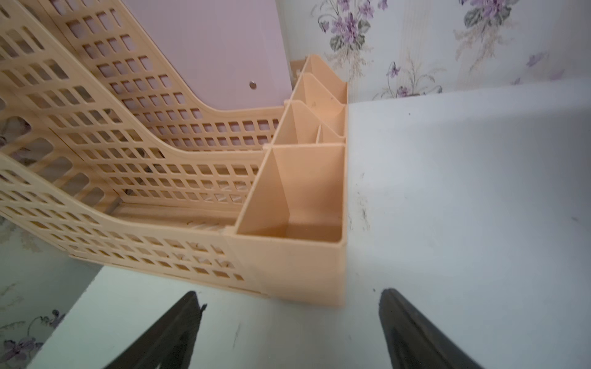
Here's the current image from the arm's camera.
> For alignment with the peach plastic lattice file organizer near (103,216), how should the TCP move sideways and vertically in the tool frame, in metres?
0.135 metres left, 0.001 metres up
> What distance along the pointing axis separates the jaws from the peach plastic lattice file organizer near (103,216), in metres?
roughly 0.060 metres
